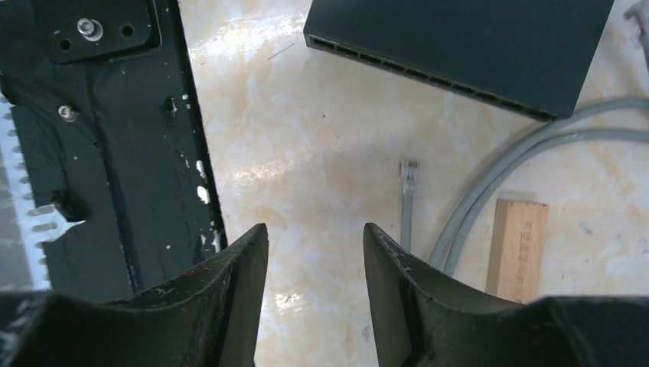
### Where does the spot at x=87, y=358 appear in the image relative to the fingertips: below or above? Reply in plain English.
In the image, the spot at x=87, y=358 is below the fingertips.

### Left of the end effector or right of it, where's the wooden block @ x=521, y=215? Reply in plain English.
From the hand's current position, the wooden block @ x=521, y=215 is to the right.

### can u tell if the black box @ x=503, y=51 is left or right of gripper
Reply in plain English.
To reach the black box @ x=503, y=51, the hand has to go right.

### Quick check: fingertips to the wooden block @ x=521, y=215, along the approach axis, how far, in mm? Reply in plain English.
Along the tool axis, the wooden block @ x=521, y=215 sits beyond the tool tip by 33 millimeters.

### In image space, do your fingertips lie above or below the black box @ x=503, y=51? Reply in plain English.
In the 2D image, the fingertips are below the black box @ x=503, y=51.

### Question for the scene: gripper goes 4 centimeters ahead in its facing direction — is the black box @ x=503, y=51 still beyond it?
yes

